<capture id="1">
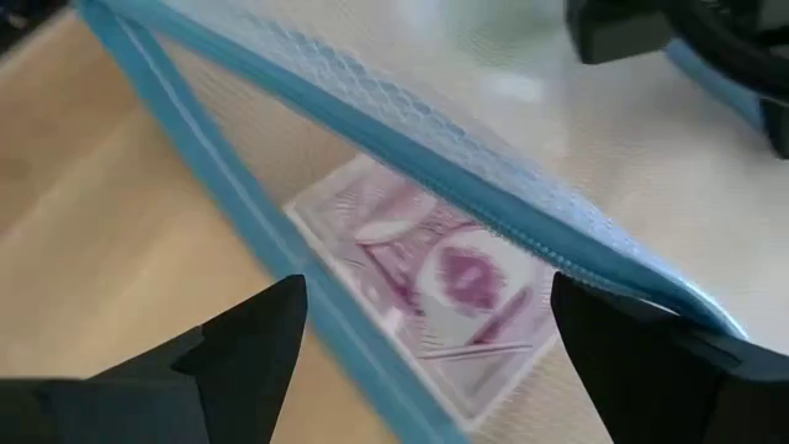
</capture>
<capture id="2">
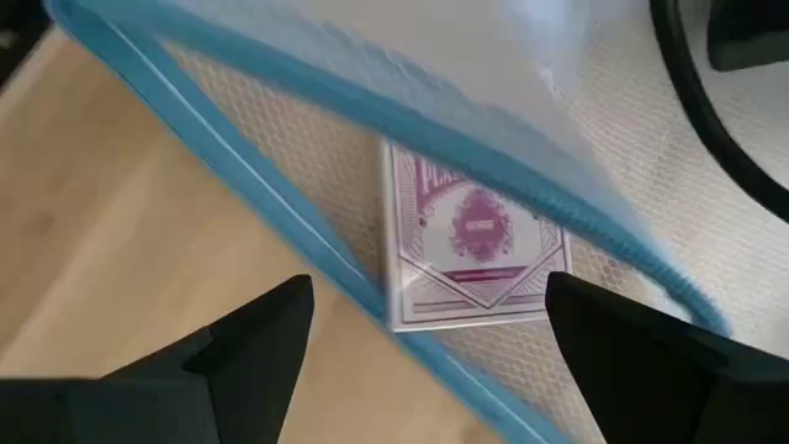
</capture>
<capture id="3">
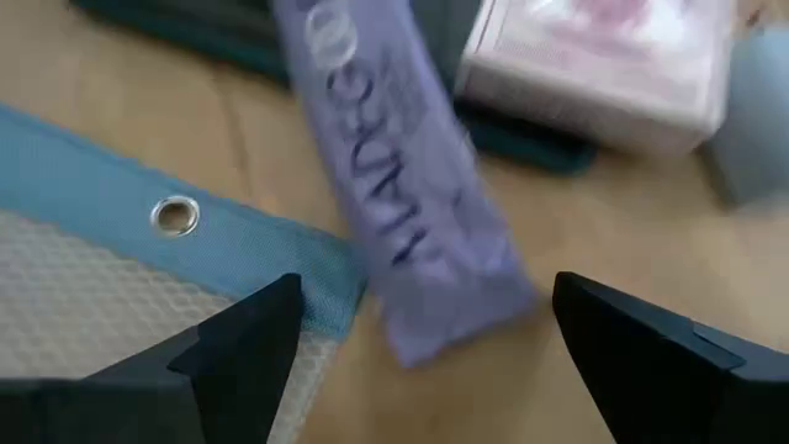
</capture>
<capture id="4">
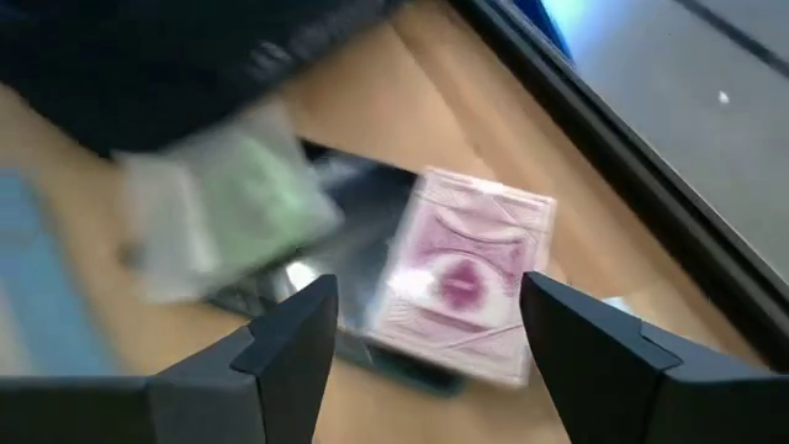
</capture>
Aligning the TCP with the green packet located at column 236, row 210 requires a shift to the left.
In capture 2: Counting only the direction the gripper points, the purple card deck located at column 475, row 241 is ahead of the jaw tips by thirty-nine millimetres.
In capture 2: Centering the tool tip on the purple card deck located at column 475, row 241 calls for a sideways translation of nineteen millimetres to the right.
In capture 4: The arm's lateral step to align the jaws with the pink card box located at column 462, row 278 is seventeen millimetres to the right.
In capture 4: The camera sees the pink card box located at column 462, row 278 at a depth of one hundred sixty-six millimetres.
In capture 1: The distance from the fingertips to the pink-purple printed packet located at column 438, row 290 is forty millimetres.
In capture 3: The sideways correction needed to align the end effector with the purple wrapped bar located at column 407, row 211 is eight millimetres to the left.
